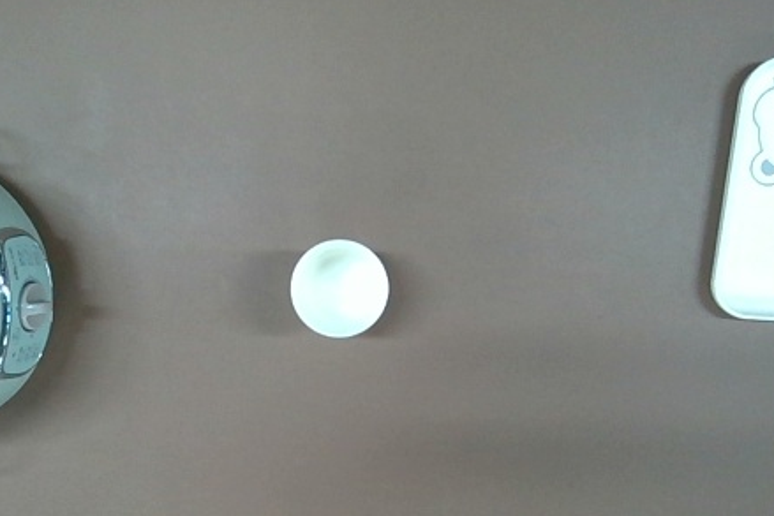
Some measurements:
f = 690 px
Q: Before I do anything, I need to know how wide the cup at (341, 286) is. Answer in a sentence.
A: The physical width of the cup at (341, 286) comes out to 7.7 centimeters.
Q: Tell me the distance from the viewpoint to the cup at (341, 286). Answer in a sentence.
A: Along the camera's viewing axis, the cup at (341, 286) is 54.5 centimeters out.
